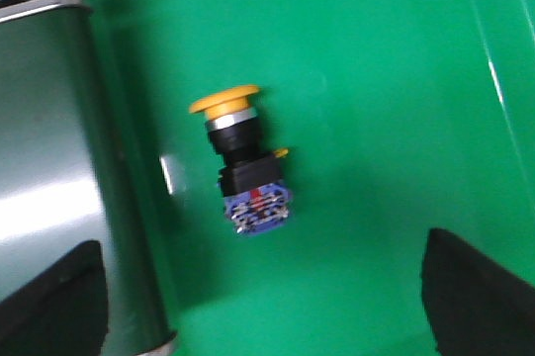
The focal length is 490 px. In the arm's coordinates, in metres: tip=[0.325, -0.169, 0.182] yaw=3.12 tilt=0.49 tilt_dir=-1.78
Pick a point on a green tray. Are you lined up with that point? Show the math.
Green tray: at (395, 38)
Going straight down, the gripper lands at: (244, 233)
Gap right in the picture ≈ 0.097 m
Gap up in the picture ≈ 0.116 m
Picture right, in the arm's axes = (cos(yaw), sin(yaw)) = (cos(3.12), sin(3.12)) = (-1.000, 0.022)
Picture up, in the arm's axes = (-sin(yaw), cos(yaw)) = (-0.022, -1.000)
Move = gap right * picture right + gap up * picture up = 0.097 * (-1.000, 0.022) + 0.116 * (-0.022, -1.000) = (-0.100, -0.114) m
Goal = tip + move = (0.325, -0.169) + (-0.100, -0.114) = (0.225, -0.283) m
Distance to move = sqrt((-0.100)^2 + (-0.114)^2) = 0.152 m
Lined up (within 0.02 m)? 0.152 >= 0.02, so no
